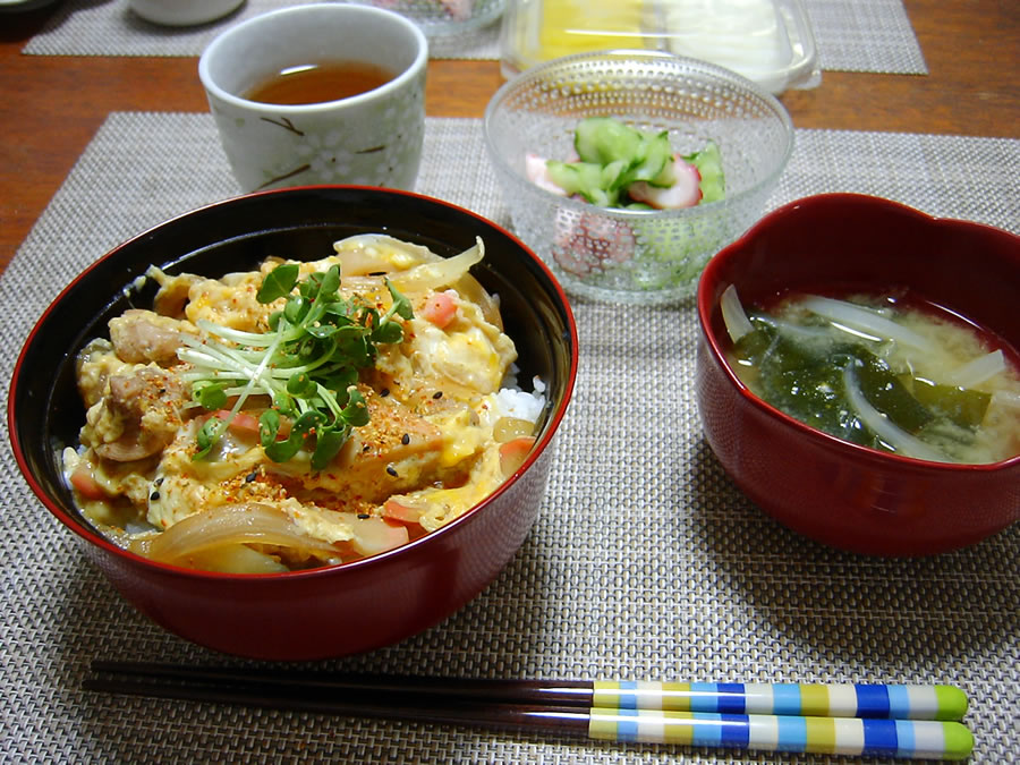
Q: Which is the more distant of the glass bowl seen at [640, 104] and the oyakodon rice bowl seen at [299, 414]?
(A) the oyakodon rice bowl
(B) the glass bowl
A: (B) the glass bowl
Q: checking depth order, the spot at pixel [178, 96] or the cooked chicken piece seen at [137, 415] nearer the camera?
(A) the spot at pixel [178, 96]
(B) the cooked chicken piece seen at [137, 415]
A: (B) the cooked chicken piece seen at [137, 415]
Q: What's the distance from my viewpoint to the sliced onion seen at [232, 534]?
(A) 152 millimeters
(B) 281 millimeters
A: (B) 281 millimeters
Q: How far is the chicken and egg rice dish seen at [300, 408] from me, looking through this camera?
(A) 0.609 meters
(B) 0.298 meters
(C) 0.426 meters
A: (B) 0.298 meters
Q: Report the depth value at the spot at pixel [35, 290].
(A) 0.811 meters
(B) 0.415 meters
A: (B) 0.415 meters
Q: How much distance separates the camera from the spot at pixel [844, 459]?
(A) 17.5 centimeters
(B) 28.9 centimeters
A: (B) 28.9 centimeters
